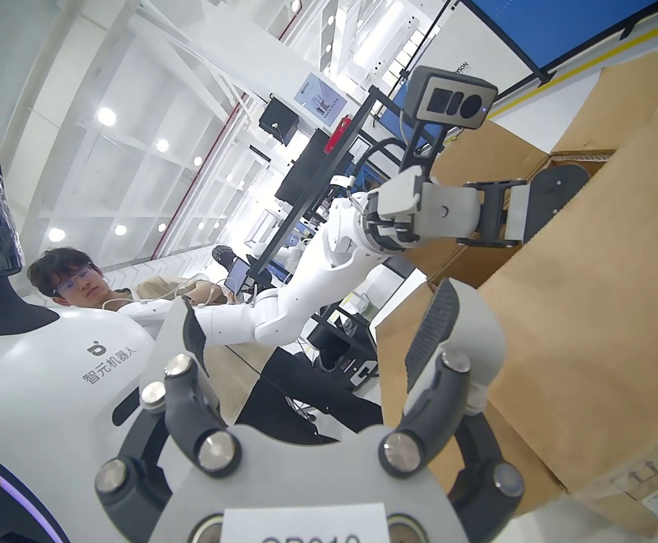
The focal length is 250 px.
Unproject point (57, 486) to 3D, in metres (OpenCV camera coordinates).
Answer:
(-0.258, 0.204, 0.223)

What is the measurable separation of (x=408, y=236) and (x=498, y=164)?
26.7 cm

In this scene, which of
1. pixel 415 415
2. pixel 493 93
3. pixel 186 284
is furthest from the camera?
pixel 186 284

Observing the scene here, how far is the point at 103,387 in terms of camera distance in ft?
0.972

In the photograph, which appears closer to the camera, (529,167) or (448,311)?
(448,311)

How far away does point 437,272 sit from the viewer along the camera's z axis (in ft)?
1.282

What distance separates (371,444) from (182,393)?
0.183 feet

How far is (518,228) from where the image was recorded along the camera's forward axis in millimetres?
175

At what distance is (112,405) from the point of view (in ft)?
0.974

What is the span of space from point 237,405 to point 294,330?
551 millimetres

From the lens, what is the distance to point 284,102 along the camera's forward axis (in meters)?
3.684

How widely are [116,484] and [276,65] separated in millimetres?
4681

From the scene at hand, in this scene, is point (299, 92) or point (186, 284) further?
point (299, 92)

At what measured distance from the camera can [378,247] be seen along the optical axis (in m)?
0.302

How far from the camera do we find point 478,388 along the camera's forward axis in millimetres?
78

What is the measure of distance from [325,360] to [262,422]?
2.554 ft

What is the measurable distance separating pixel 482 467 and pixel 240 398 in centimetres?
94.8

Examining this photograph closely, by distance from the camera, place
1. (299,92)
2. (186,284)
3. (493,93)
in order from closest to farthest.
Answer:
(493,93) → (186,284) → (299,92)

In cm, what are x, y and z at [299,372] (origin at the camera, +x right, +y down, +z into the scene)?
(-8.5, 39.9, 105.1)

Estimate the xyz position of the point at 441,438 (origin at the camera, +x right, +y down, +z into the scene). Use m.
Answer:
(0.032, 0.042, 0.064)

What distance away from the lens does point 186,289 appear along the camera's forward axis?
1035mm

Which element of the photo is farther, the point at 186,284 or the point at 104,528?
the point at 186,284

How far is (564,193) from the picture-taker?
0.506 feet
